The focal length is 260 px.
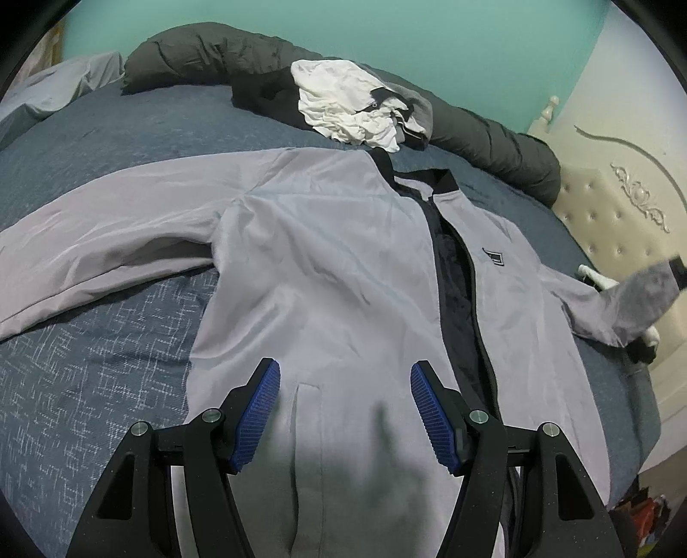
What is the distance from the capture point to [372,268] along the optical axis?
0.24 m

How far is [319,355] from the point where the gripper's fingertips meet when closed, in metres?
0.06

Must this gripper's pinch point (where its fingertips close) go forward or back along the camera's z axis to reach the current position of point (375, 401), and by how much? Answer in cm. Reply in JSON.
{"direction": "forward", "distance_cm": 4.1}

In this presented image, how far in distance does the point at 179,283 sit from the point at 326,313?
0.12 metres

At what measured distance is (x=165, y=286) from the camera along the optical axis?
6.88 inches

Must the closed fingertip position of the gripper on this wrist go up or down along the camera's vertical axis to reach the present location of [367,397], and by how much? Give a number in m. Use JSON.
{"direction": "down", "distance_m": 0.038}

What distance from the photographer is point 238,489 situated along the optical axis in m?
0.10

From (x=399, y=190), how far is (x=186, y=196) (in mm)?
301

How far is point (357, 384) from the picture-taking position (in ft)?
0.58

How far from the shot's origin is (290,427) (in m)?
0.14

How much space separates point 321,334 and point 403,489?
126mm

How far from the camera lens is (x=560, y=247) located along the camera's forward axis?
661mm

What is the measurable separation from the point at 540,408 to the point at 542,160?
41.77 inches

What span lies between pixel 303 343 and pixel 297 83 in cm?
61.8

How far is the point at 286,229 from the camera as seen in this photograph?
21.6 centimetres

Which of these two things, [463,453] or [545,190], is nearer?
[463,453]

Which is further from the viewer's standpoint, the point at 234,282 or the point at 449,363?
the point at 449,363

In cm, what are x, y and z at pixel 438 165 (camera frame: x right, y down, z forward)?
(25.7, -34.8, 64.4)

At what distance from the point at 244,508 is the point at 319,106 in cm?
64.4

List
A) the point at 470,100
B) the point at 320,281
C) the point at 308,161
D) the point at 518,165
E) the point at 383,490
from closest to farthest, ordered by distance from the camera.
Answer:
the point at 383,490 < the point at 320,281 < the point at 308,161 < the point at 518,165 < the point at 470,100

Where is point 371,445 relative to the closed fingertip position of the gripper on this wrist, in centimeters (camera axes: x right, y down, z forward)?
(1.7, 6.4, 1.9)

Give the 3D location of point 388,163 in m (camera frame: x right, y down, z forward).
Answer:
(0.069, -0.203, 0.384)

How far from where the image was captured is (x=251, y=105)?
456mm

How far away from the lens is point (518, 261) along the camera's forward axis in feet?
1.27

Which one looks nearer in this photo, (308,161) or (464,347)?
(464,347)

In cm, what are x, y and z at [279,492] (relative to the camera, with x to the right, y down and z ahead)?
(-3.6, 11.0, 11.2)

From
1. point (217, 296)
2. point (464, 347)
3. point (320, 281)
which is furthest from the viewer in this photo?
point (464, 347)
